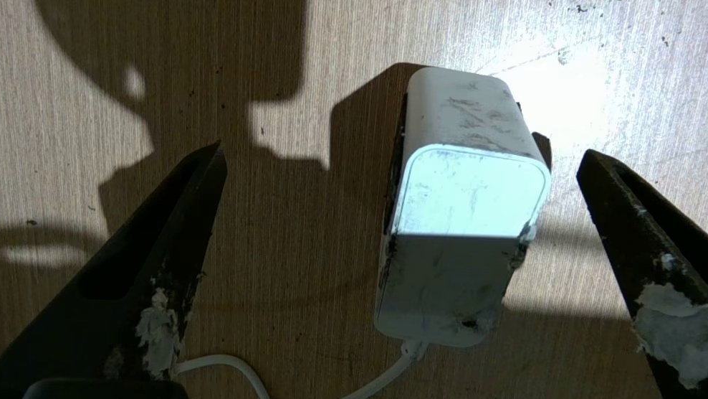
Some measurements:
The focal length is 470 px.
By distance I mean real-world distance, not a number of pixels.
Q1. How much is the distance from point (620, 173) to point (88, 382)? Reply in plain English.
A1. They're about 116mm apart.

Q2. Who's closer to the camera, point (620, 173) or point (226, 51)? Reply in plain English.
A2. Looks like point (620, 173).

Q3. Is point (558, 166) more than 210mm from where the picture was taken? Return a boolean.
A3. False

